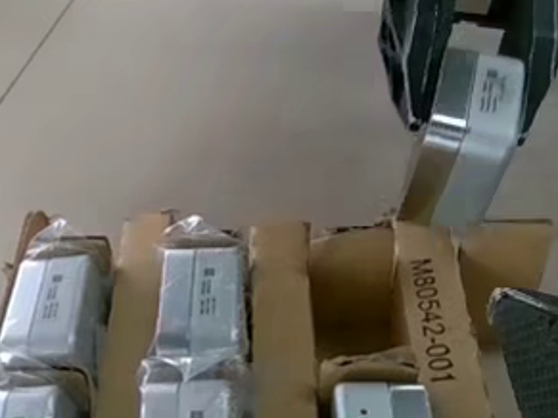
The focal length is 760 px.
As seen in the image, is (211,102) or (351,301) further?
(211,102)

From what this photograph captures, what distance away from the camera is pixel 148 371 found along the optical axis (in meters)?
0.195

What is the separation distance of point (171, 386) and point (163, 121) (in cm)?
18.2

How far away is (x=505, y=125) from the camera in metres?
0.208

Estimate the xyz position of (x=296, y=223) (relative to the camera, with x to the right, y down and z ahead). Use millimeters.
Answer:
(5, 5, 244)

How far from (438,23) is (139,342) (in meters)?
0.126

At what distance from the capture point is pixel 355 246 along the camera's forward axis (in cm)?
23.2

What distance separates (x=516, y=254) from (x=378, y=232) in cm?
3.9

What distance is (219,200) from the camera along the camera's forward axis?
30.9 centimetres

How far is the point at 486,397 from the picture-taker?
200mm

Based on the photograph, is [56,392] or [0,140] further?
[0,140]

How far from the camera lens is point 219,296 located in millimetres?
210

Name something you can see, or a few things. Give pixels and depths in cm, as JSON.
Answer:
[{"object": "tray", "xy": [434, 300], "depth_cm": 22.3}]

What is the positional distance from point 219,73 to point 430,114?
176 millimetres

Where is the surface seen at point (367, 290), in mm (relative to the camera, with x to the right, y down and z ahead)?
(26, 26, 240)

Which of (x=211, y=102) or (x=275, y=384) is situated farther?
(x=211, y=102)

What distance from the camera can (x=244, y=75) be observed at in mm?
369

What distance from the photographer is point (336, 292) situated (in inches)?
9.45
